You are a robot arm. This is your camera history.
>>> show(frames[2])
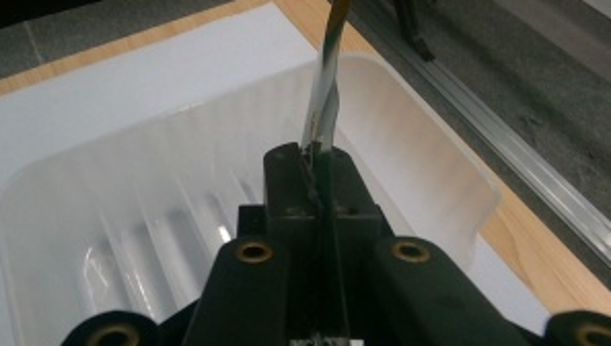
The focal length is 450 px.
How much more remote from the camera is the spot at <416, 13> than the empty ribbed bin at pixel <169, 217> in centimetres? 113.0 centimetres.
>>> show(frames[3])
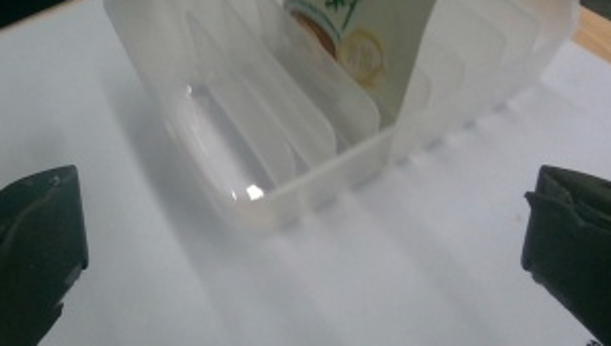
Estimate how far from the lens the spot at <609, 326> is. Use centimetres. 7.4 centimetres.
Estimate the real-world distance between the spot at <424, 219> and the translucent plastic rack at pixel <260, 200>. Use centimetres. 9.5 centimetres.
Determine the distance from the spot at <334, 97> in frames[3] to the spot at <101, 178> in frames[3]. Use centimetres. 15.1 centimetres.
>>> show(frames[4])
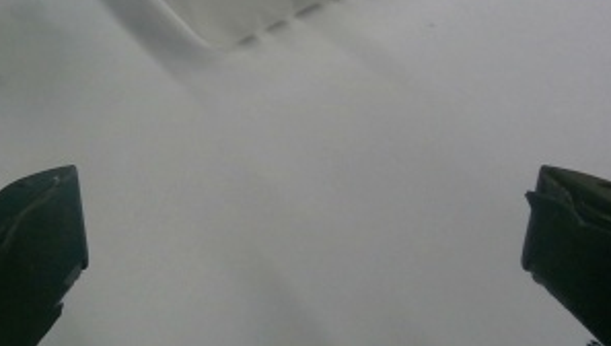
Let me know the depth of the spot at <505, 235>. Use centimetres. 21.3 centimetres.
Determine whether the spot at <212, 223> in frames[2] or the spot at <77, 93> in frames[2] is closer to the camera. The spot at <212, 223> in frames[2].
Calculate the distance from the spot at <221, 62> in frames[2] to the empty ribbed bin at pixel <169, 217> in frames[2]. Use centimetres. 16.2 centimetres.
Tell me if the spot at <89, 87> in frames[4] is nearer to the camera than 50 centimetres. Yep.
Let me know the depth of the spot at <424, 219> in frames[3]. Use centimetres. 24.6 centimetres.
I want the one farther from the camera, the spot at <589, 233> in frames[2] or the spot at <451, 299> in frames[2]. The spot at <589, 233> in frames[2].
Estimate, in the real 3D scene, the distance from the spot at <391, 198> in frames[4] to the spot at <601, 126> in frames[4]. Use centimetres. 12.5 centimetres.
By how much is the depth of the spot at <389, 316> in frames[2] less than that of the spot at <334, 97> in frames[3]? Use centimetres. 18.5 centimetres.
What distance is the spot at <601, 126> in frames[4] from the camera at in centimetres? 25.1 centimetres.
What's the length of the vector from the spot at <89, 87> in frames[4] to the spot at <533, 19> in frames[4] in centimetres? 28.9 centimetres.
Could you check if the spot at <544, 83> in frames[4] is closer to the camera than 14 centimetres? Nope.
